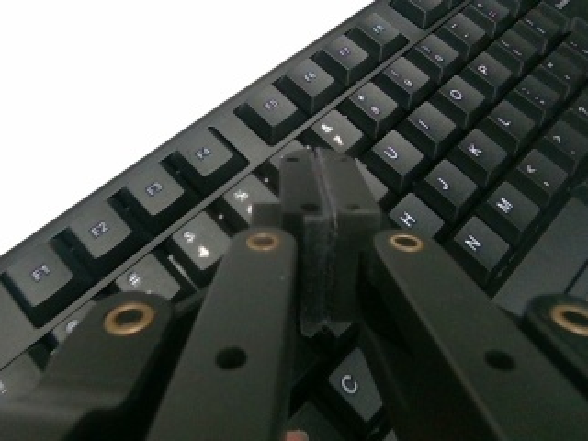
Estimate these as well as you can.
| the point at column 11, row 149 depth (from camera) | 14.0 centimetres |
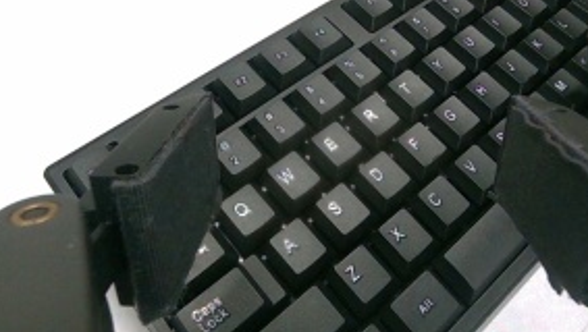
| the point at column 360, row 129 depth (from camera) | 15.9 centimetres |
